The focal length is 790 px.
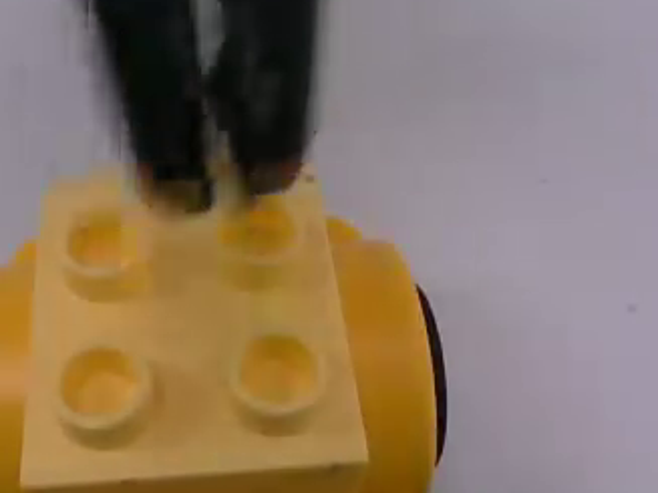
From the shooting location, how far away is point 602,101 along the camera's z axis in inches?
6.33

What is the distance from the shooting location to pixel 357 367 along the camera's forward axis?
0.293ft

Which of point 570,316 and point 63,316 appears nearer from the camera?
point 63,316

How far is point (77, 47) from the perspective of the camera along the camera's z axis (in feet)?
0.53

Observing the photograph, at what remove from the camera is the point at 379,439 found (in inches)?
3.52

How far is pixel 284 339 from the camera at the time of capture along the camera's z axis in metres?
0.08

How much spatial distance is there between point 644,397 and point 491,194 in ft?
0.14

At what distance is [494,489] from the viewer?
11.6 centimetres

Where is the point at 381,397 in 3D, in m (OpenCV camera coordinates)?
(0.006, 0.017, 0.090)

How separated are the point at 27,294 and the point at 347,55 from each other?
95mm

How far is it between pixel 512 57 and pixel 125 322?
115 mm

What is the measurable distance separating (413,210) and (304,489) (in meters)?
0.07

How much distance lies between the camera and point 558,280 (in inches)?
5.38

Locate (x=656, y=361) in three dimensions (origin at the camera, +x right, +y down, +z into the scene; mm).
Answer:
(50, 18, 130)

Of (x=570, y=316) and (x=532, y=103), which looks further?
(x=532, y=103)

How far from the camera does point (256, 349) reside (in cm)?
7.6

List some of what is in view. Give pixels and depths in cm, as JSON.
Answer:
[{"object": "yellow brick", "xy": [196, 481], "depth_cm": 7.2}]

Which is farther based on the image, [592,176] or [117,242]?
[592,176]
